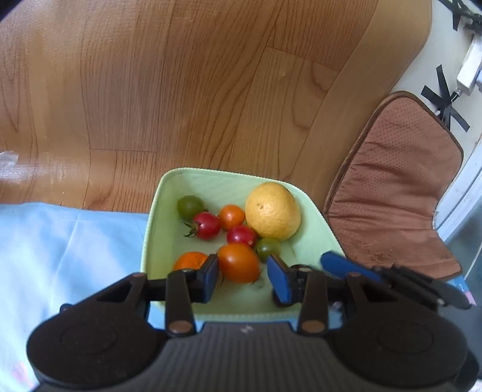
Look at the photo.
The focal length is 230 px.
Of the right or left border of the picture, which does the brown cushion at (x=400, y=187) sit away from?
Left.
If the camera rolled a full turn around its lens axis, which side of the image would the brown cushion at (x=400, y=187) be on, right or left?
Right.
